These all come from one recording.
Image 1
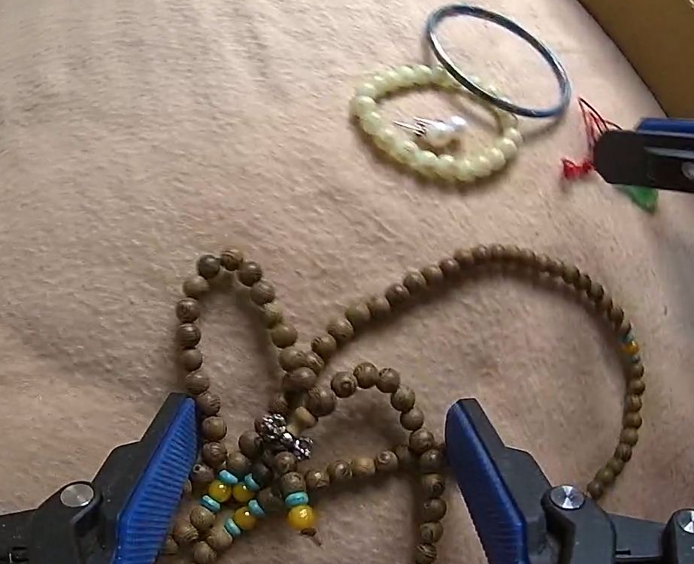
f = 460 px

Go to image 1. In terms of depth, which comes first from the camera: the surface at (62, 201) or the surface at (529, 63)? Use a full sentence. Out of the surface at (62, 201) and the surface at (529, 63), closest to the camera is the surface at (62, 201).
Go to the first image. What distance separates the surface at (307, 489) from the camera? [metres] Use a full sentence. From where the picture was taken, the surface at (307, 489) is about 0.11 m away.
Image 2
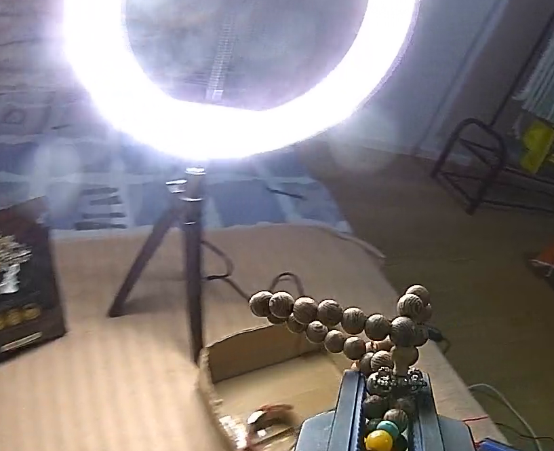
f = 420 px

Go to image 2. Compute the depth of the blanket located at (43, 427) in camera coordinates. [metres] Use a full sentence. The range from the camera to the blanket located at (43, 427) is 0.32 m.
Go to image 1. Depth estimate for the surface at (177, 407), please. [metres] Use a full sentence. The z-distance from the camera to the surface at (177, 407) is 0.10 m.
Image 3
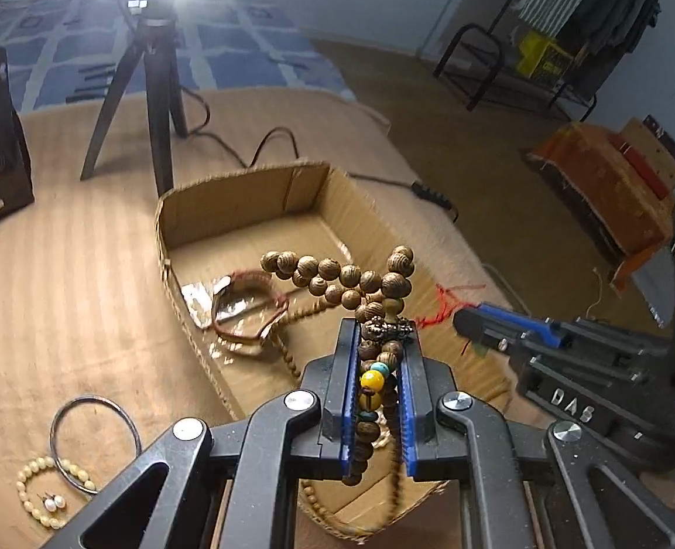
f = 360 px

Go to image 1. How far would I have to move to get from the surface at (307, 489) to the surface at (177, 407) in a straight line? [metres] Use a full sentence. The distance from the surface at (307, 489) to the surface at (177, 407) is 0.04 m.
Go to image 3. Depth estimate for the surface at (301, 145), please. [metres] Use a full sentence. From the lens, the surface at (301, 145) is about 0.42 m away.
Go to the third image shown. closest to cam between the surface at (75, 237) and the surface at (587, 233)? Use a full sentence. Of the surface at (587, 233) and the surface at (75, 237), the one nearer the lens is the surface at (75, 237).
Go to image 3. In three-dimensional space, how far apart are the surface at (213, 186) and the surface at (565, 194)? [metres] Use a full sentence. The segment joining the surface at (213, 186) and the surface at (565, 194) has a length of 1.56 m.
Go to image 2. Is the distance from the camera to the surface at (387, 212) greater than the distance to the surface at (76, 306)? Yes
